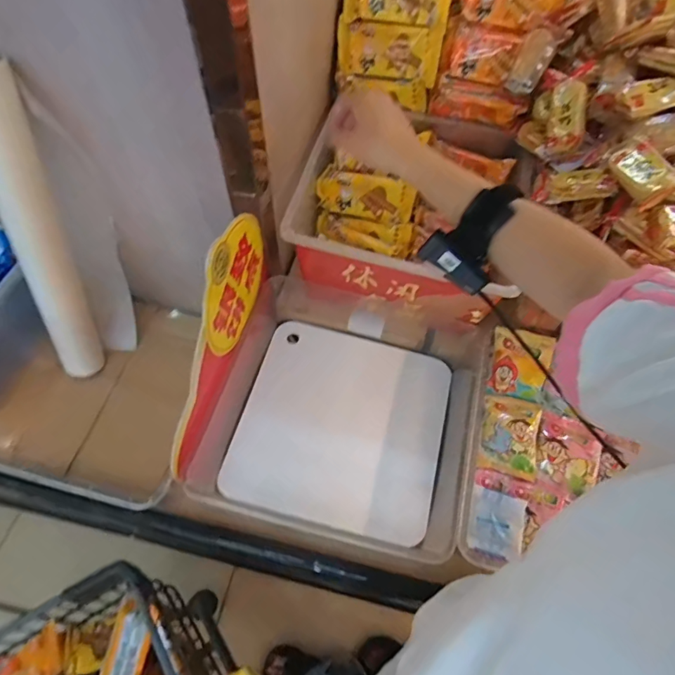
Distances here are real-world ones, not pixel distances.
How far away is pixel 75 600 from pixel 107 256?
0.451 meters

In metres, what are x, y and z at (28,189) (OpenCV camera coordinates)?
(-0.337, -0.160, 0.524)

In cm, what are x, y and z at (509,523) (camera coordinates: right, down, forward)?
(19.3, 20.9, 49.4)

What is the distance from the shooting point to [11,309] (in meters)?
0.649

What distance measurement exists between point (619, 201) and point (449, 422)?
0.329m

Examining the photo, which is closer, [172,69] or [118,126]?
[172,69]

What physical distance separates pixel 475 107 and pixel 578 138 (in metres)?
0.166

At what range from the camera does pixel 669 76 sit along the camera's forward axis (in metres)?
0.520

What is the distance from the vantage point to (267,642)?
1126 millimetres

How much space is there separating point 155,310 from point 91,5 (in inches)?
16.86

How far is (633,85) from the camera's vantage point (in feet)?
1.695

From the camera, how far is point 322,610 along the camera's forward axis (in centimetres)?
113.8

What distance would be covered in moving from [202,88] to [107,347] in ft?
1.406

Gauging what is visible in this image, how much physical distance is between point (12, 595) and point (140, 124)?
1.308m

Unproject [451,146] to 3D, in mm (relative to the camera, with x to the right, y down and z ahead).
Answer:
(172, -285, 696)

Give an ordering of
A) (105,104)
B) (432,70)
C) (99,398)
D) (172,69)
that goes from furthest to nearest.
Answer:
(99,398)
(432,70)
(105,104)
(172,69)

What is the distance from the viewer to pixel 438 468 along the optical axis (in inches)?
22.70

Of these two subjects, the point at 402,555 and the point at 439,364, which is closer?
the point at 402,555

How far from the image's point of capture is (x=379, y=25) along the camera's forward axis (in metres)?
0.635

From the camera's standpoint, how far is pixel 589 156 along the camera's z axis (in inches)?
21.26

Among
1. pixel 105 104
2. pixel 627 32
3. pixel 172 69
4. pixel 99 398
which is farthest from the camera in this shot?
pixel 99 398

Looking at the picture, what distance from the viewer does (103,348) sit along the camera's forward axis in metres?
0.699

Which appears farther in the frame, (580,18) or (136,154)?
(580,18)
